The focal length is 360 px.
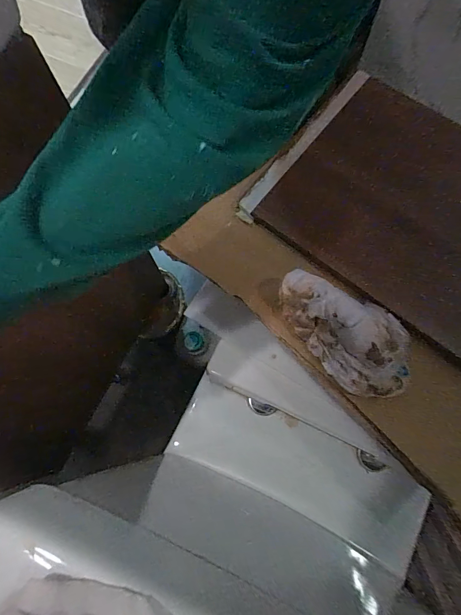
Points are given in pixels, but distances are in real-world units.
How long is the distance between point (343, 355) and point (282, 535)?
0.283 meters

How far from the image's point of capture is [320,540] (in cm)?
50.5

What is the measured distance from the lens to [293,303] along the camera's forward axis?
422 millimetres

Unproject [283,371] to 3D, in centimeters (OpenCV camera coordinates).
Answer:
(7.9, 9.6, 54.3)

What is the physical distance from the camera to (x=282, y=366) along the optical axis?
1.773 feet

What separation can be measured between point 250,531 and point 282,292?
0.343 m

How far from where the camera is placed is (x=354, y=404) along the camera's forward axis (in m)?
0.423

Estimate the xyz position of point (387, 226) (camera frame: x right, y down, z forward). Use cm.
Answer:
(11.6, -6.0, 26.9)

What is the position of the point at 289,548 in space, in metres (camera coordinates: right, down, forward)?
(0.081, 0.330, 0.501)

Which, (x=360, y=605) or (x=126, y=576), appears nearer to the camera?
(x=126, y=576)

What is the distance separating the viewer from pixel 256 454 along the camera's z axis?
1.843 ft

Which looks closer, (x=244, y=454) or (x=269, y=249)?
(x=269, y=249)

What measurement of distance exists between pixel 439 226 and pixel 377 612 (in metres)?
0.495

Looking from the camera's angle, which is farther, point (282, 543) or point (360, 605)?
point (282, 543)

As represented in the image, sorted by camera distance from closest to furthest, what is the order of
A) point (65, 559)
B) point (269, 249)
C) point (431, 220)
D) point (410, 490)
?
point (65, 559) → point (431, 220) → point (269, 249) → point (410, 490)

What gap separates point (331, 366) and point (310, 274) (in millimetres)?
114

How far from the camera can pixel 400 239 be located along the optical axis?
9.39 inches

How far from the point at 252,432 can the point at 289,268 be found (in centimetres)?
28.2

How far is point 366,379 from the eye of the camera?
41.4 centimetres

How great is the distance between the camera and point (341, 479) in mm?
555

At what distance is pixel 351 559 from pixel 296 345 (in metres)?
0.303

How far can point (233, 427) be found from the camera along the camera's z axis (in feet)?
1.864

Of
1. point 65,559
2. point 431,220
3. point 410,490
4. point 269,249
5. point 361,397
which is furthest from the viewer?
point 410,490
